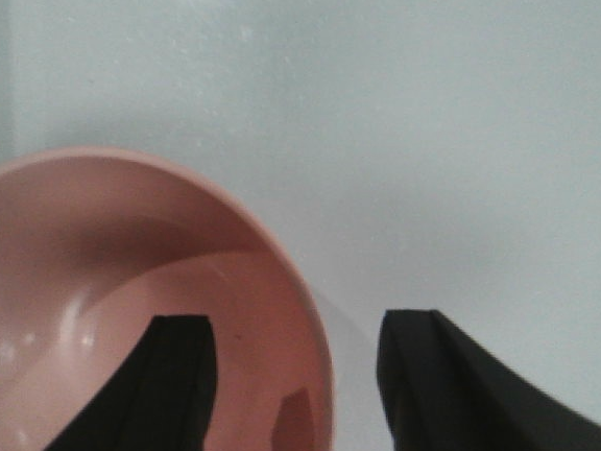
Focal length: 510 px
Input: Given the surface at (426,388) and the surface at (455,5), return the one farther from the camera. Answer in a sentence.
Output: The surface at (455,5) lies farther out.
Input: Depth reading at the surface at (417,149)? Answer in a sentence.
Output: The camera is 19.1 centimeters from the surface at (417,149).
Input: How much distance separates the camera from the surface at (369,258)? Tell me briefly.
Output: Roughly 19.1 centimeters.
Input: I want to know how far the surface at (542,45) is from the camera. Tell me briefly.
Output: Somewhere near 18.9 centimeters.
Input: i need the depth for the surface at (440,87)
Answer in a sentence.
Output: The depth is 19.1 centimeters.
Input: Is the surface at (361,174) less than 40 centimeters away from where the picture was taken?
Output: Yes
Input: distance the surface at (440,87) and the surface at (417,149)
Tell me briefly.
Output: ~2.5 centimeters
